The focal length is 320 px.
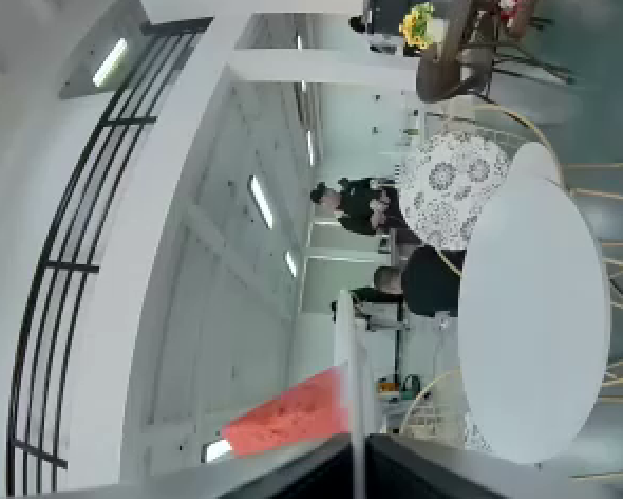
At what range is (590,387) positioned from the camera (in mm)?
246

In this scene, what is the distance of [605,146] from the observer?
0.863 meters

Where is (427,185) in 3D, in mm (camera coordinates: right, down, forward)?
(375, -216, 994)

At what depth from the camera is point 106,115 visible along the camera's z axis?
117.27 inches

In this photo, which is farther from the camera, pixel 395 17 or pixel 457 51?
pixel 395 17

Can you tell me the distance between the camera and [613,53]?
77.3cm

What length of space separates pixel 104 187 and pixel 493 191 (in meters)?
2.961

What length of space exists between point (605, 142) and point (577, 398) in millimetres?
1132

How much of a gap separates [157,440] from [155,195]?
6.212 ft

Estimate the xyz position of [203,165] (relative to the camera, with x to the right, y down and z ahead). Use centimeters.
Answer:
(-106.8, -82.0, 312.0)

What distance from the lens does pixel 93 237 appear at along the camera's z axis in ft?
7.982

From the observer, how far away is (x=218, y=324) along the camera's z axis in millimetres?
3576

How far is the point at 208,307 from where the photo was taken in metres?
3.336

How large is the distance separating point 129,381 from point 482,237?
2.095 m

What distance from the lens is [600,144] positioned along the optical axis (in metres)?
0.884

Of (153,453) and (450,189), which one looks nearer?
(450,189)

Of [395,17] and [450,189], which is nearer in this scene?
[450,189]

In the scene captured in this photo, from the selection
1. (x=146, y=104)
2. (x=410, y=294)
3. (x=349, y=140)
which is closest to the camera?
(x=410, y=294)

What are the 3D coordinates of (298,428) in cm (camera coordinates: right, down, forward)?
(-0.7, 7.7, 12.8)

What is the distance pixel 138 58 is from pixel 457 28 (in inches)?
146.09

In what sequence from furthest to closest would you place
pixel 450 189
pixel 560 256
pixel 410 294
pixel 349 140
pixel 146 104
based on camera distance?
pixel 349 140, pixel 146 104, pixel 410 294, pixel 450 189, pixel 560 256

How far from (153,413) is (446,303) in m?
2.429

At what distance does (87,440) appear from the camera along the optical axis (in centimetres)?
165.5
